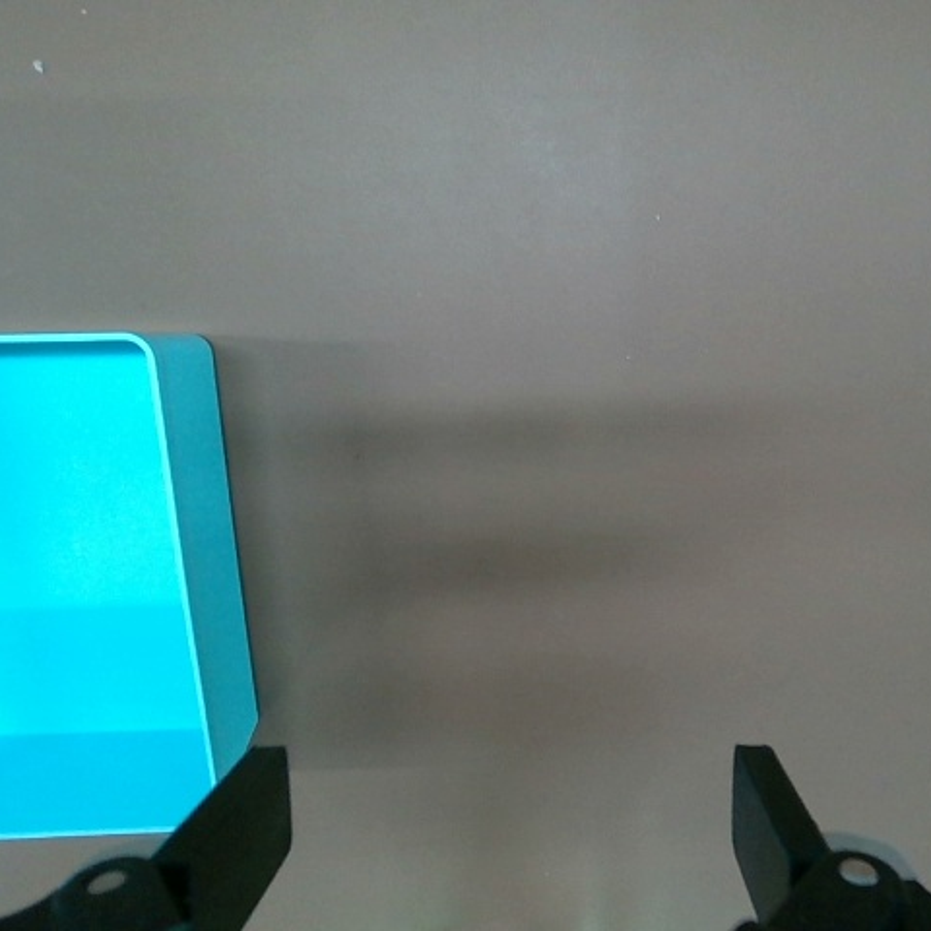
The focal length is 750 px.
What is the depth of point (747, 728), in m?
0.60
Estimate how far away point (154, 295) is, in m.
0.49
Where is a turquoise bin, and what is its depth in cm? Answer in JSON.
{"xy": [96, 703], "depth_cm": 56.8}
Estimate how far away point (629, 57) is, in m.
0.46
